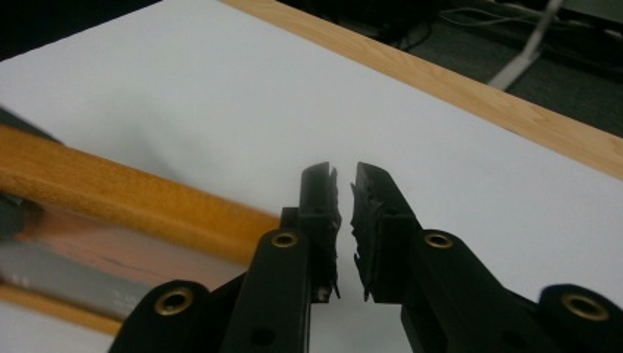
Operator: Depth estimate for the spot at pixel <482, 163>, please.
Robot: 0.290 meters
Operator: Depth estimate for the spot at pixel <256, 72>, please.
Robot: 0.390 meters
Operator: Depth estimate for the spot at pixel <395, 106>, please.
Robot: 0.343 meters
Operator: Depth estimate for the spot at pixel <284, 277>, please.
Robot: 0.061 meters
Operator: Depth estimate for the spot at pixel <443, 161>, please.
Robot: 0.294 meters
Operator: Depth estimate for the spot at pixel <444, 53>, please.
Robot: 1.632 meters
